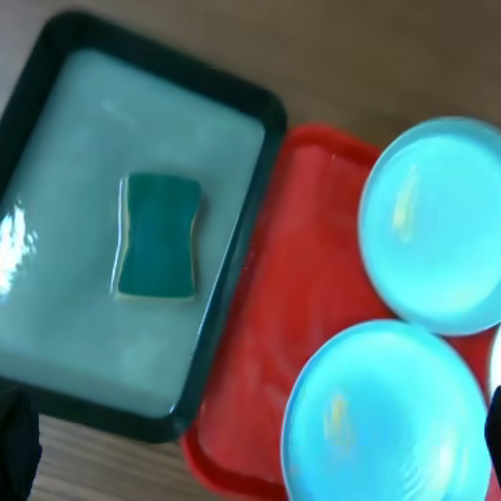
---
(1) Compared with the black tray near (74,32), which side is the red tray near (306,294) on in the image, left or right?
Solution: Right.
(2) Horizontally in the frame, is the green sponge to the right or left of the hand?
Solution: Left.
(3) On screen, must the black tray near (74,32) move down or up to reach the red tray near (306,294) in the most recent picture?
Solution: Down.
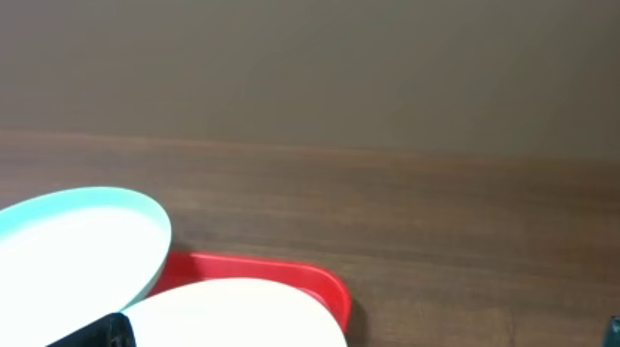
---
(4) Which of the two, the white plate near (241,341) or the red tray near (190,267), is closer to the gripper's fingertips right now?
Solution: The white plate.
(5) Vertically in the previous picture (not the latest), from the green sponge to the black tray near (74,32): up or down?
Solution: Up.
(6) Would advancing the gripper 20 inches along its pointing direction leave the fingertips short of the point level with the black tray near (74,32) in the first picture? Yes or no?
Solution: No.
